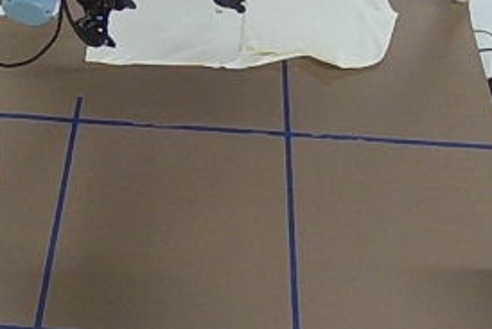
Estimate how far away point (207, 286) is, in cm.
106.3
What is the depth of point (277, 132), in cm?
124.1
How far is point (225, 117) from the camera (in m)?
1.26
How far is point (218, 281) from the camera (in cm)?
106.8
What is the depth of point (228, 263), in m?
1.09
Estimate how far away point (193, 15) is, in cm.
140.9
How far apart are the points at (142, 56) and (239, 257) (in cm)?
46.8
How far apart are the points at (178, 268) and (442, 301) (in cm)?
42.2
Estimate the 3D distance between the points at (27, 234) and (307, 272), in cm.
46.8
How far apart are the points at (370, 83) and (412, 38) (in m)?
0.17
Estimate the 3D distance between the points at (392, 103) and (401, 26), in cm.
21.6
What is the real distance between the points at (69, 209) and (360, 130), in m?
0.56
